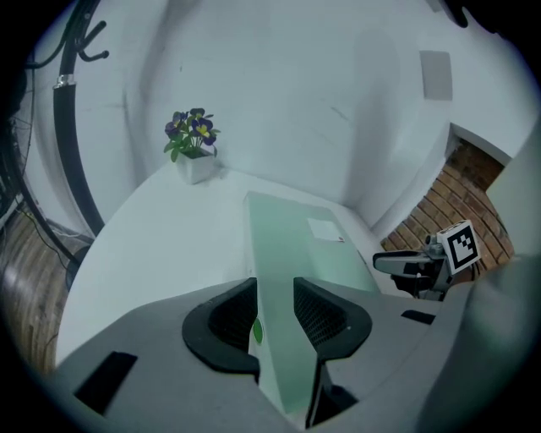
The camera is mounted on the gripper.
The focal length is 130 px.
**Question:** Camera distance of the spot at pixel x=262, y=154? (Unit: centimeters) Just the number.
**Answer:** 37.1

**Question:** Depth of the spot at pixel x=368, y=219 from the viewer? (Unit: centimeters) Just the number.
**Answer:** 52.7

**Question:** How much farther from the viewer is the spot at pixel x=226, y=249 than the spot at pixel x=275, y=303? (Unit: centimeters) Just the number.
**Answer:** 6.0

**Question:** How far does the camera sit from the spot at pixel x=172, y=123? (Unit: centimeters) Just the number.
**Answer:** 16.7

**Question:** What depth would a depth sensor at the camera report for the spot at pixel x=329, y=277? (Unit: centimeters) Just the number.
**Answer:** 17.2

